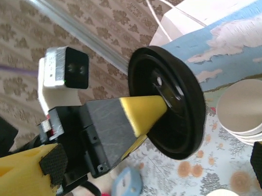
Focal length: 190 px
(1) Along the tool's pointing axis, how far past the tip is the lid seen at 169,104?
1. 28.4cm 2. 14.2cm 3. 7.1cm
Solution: 3
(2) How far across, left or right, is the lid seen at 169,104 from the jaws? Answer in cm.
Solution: Right 1.1cm
